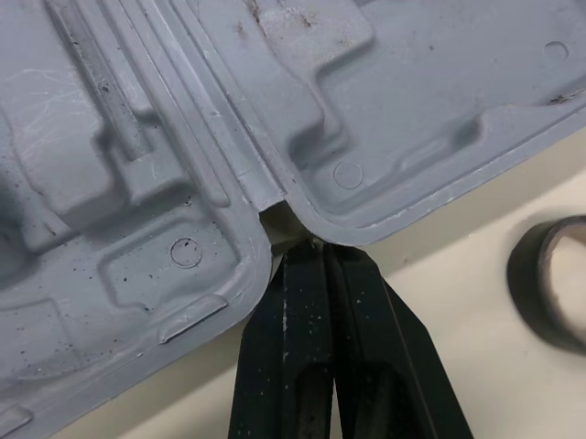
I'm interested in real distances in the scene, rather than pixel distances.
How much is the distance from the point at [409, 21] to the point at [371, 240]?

roughly 7.4cm

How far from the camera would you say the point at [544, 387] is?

roughly 10.1cm

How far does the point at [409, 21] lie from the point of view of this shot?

roughly 10.8cm

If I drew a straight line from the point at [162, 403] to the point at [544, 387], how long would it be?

roughly 10.5cm

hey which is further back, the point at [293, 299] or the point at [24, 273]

the point at [24, 273]

